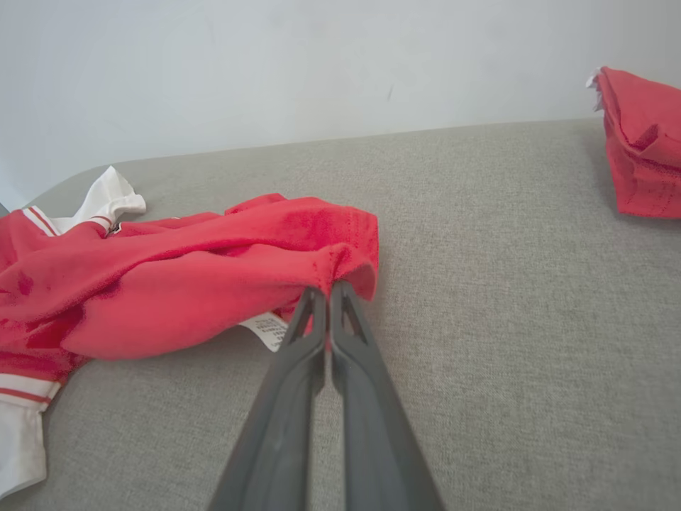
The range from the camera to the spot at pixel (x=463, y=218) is 9.9 inches.
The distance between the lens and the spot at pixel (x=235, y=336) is 8.6 inches.
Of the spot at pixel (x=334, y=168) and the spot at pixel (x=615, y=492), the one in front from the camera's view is the spot at pixel (x=615, y=492).
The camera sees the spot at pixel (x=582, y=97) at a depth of 18.6 inches.
